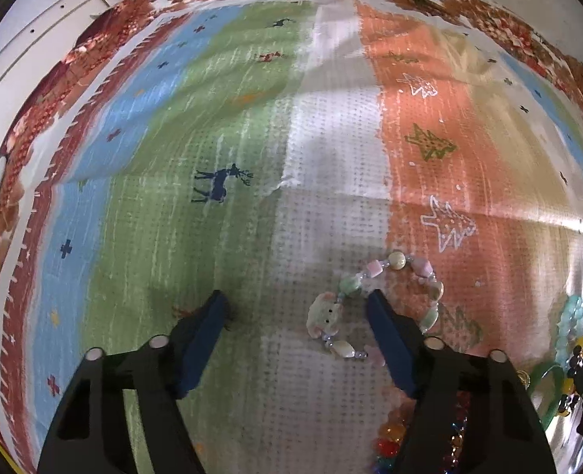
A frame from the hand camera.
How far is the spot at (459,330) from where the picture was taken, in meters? 0.104 m.
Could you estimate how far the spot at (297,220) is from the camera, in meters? 0.130 m.
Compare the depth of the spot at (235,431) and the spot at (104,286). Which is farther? The spot at (104,286).
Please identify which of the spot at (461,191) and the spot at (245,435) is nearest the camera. The spot at (245,435).
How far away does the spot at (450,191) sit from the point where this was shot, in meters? 0.134 m.
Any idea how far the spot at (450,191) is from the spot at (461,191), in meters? 0.010 m.
